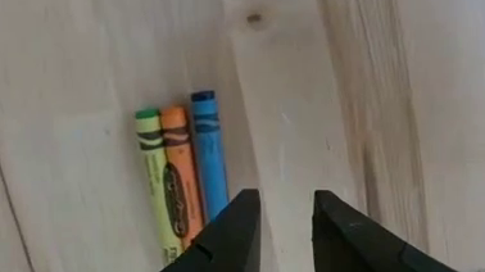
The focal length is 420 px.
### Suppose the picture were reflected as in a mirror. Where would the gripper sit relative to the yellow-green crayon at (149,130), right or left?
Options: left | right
left

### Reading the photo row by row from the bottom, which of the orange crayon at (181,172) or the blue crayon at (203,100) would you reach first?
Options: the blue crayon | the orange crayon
the orange crayon

